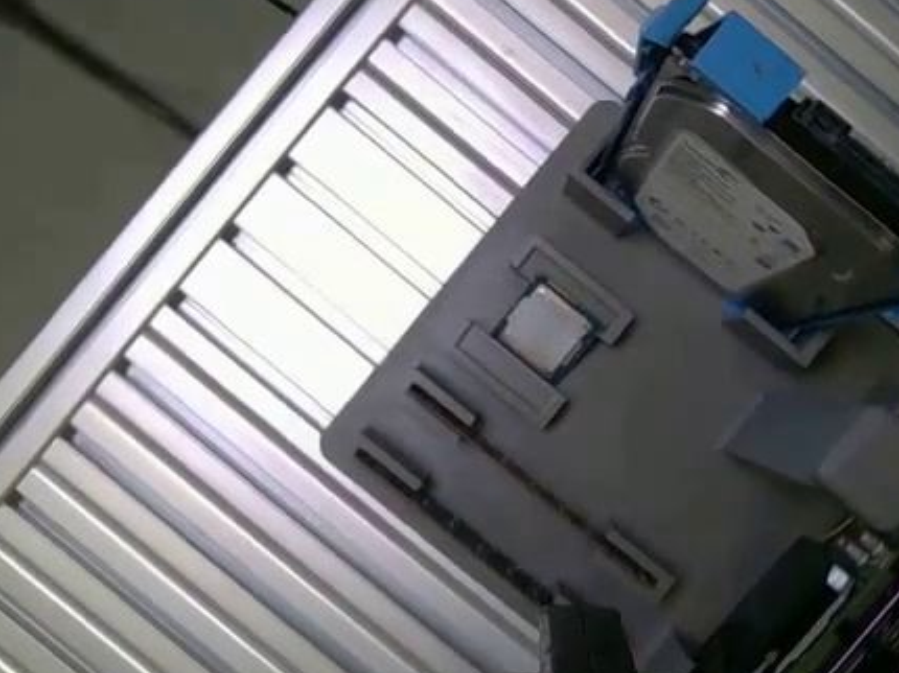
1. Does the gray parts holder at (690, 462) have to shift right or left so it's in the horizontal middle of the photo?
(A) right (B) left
(B) left
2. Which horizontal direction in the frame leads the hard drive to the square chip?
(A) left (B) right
(A) left
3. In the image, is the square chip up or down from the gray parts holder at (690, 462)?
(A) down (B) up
(B) up
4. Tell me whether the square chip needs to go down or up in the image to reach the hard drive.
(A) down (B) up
(B) up
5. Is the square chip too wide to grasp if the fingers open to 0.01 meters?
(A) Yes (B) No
(A) Yes
